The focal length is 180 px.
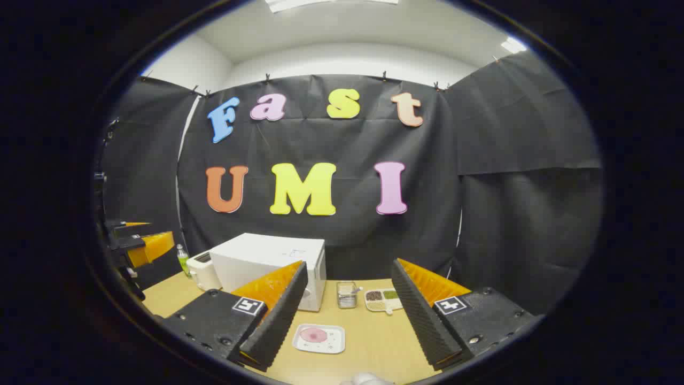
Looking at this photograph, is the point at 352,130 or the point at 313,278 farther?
the point at 352,130

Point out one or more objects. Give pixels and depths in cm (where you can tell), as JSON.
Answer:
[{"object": "wooden table", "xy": [374, 342]}, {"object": "white microwave", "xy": [267, 262], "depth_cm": 47.5}, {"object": "metal holder", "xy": [346, 294], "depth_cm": 55.3}, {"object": "toaster", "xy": [202, 271]}, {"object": "green bottle", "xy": [184, 259]}, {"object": "divided dish", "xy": [383, 300], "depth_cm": 55.1}]

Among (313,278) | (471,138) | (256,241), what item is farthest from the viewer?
(471,138)

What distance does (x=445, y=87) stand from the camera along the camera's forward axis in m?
0.888

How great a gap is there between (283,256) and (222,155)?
2.575 feet

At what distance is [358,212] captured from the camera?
88.2 cm

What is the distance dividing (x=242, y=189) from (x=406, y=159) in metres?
0.922

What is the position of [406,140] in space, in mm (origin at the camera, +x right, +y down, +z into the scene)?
(360, -366, 892)

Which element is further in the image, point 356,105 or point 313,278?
point 356,105

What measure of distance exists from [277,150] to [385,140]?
60.7 centimetres

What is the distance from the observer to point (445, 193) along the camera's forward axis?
879 millimetres

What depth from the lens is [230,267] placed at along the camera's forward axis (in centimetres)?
46.1

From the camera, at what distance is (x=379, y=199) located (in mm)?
881

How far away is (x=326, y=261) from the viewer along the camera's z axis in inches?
34.44

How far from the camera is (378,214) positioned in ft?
2.889

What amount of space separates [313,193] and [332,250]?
36.0cm

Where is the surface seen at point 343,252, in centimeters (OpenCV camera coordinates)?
(-0.2, 33.8, 87.5)

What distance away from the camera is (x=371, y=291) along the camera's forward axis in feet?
2.067
